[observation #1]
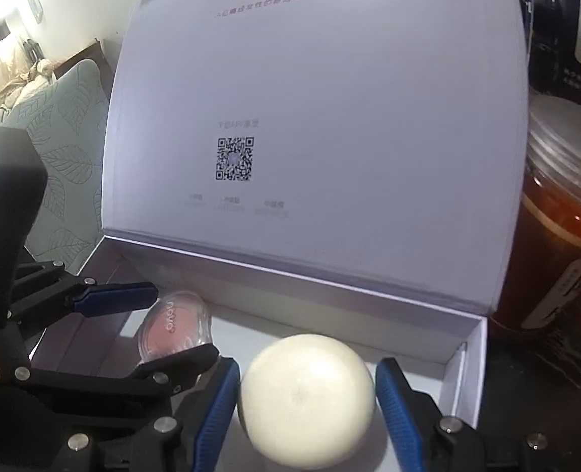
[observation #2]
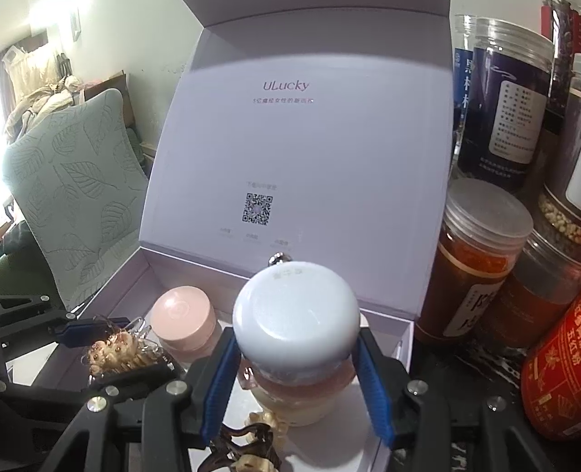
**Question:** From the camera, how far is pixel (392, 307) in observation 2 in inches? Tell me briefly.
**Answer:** Pixel (392, 307) in observation 2 sits 5.9in from the camera.

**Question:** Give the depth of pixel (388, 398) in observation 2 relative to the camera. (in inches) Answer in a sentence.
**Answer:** The estimated depth of pixel (388, 398) in observation 2 from the camera is 2.6in.

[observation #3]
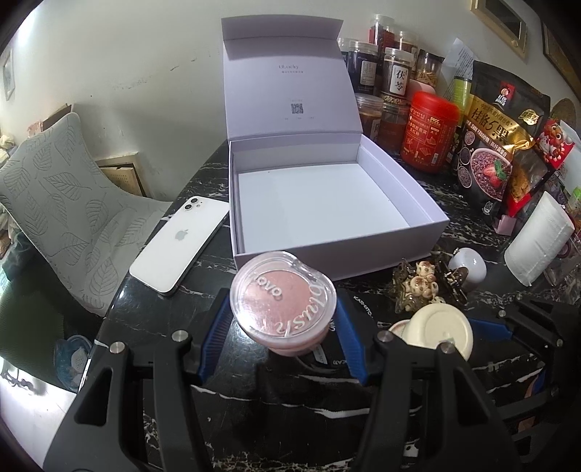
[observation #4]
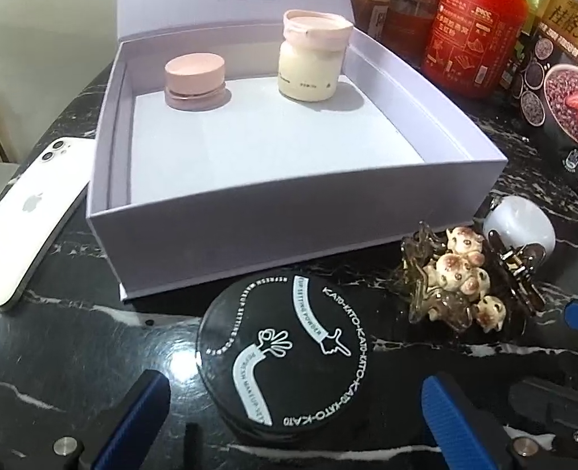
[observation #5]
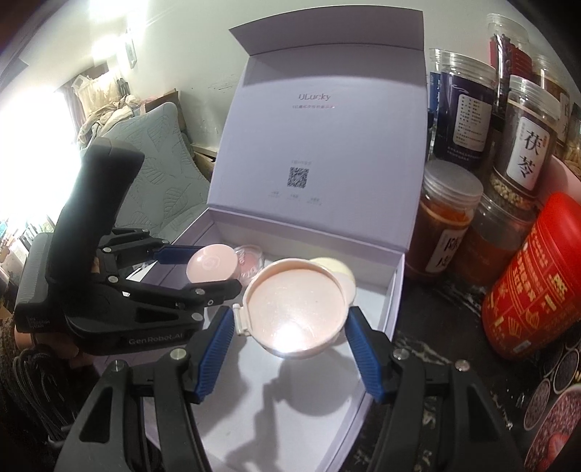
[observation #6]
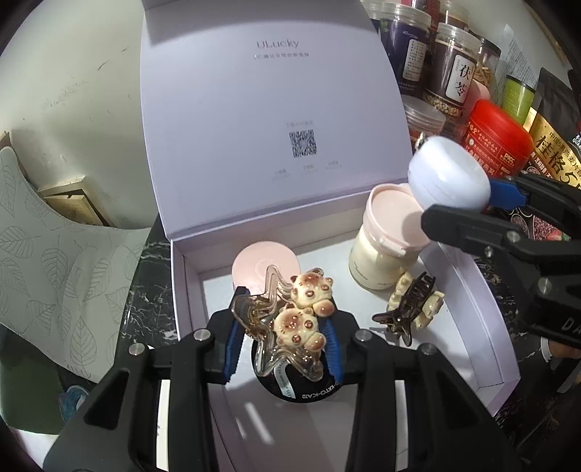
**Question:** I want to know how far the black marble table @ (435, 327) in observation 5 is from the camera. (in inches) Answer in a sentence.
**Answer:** The estimated depth of the black marble table @ (435, 327) in observation 5 from the camera is 7.0in.

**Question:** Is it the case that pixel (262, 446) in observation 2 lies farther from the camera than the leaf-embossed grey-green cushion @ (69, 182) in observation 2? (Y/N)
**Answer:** N

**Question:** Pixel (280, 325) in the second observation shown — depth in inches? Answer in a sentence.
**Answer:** The distance from the camera to pixel (280, 325) in the second observation shown is 3.7in.

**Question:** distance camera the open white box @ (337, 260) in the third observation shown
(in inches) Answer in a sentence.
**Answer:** The open white box @ (337, 260) in the third observation shown has a depth from the camera of 7.5in.

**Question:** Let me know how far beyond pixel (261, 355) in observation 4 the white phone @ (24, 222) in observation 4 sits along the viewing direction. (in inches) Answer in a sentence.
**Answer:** The offset in depth of the white phone @ (24, 222) in observation 4 relative to pixel (261, 355) in observation 4 is 2.4in.

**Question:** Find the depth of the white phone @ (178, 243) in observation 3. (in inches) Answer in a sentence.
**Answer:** The camera sees the white phone @ (178, 243) in observation 3 at a depth of 9.4in.

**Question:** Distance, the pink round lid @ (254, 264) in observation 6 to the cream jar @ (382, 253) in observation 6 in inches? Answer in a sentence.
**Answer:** The distance from the pink round lid @ (254, 264) in observation 6 to the cream jar @ (382, 253) in observation 6 is 3.6in.

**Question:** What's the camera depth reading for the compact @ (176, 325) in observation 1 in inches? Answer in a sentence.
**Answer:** The z-distance from the camera to the compact @ (176, 325) in observation 1 is 6.9in.

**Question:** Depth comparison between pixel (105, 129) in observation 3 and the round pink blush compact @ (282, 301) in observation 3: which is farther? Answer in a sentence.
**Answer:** Of the pair pixel (105, 129) in observation 3 and the round pink blush compact @ (282, 301) in observation 3, the one farther out is pixel (105, 129) in observation 3.

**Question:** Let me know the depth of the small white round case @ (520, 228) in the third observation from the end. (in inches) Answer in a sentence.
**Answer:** The distance from the camera to the small white round case @ (520, 228) in the third observation from the end is 7.0in.

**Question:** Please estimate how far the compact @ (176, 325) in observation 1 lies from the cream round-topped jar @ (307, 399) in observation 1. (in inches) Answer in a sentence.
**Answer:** The actual distance between the compact @ (176, 325) in observation 1 and the cream round-topped jar @ (307, 399) in observation 1 is close to 4.5in.

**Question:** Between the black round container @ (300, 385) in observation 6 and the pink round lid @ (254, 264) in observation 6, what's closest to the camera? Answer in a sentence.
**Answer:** Between the black round container @ (300, 385) in observation 6 and the pink round lid @ (254, 264) in observation 6, the one more in the foreground is the black round container.

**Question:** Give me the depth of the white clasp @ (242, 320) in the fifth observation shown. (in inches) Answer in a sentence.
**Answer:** From the look of it, the white clasp @ (242, 320) in the fifth observation shown is 4.5in from the camera.

